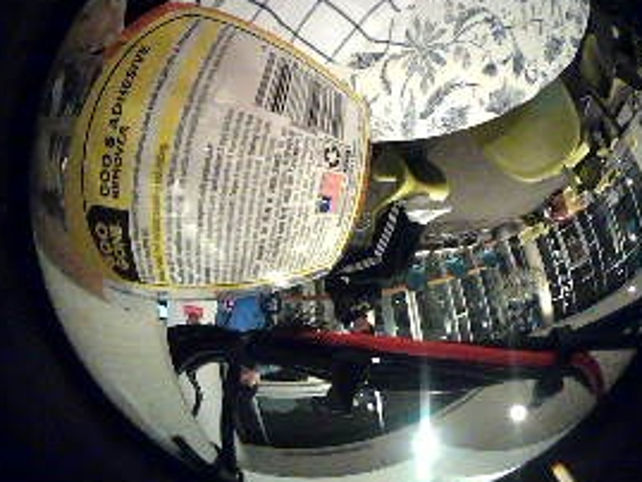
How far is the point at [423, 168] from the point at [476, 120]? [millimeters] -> The real-world distance between the point at [423, 168] and the point at [476, 120] is approximately 1296 mm.
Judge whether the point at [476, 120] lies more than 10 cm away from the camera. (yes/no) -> yes
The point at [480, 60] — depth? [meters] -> The estimated depth of the point at [480, 60] from the camera is 0.108 m.
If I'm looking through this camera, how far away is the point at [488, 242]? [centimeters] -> From the viewpoint of this photo, the point at [488, 242] is 337.2 cm away.
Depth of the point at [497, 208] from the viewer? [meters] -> From where the picture was taken, the point at [497, 208] is about 2.461 m away.
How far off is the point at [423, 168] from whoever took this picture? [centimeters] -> From the viewpoint of this photo, the point at [423, 168] is 132.4 cm away.
